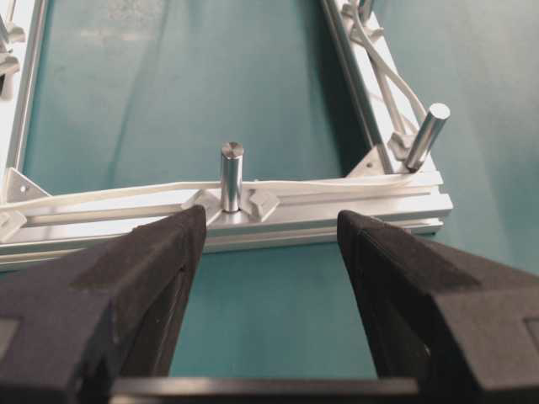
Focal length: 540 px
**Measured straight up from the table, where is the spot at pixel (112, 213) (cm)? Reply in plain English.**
Its height is 2.5cm.

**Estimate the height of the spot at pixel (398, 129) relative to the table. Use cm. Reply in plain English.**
Its height is 2.8cm.

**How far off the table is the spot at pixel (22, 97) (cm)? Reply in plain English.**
Its height is 1.8cm.

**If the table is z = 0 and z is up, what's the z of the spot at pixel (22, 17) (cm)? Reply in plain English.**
Its height is 2.7cm.

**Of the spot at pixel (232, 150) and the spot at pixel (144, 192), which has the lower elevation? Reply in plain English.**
The spot at pixel (144, 192) is lower.

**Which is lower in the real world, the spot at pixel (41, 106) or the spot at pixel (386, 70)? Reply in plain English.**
It's the spot at pixel (41, 106).

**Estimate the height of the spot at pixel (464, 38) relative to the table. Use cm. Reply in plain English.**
It's 0.0cm up.

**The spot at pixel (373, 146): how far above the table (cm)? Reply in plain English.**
Its height is 1.5cm.

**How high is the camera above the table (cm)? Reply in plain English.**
The camera is at 30.0cm.

